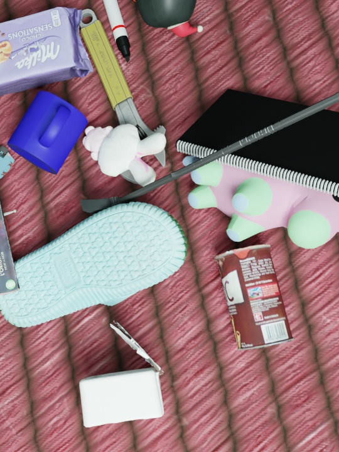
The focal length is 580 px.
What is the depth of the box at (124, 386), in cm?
70.9
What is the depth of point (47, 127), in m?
0.732
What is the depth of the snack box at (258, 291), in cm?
72.1
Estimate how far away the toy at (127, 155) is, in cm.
77.3
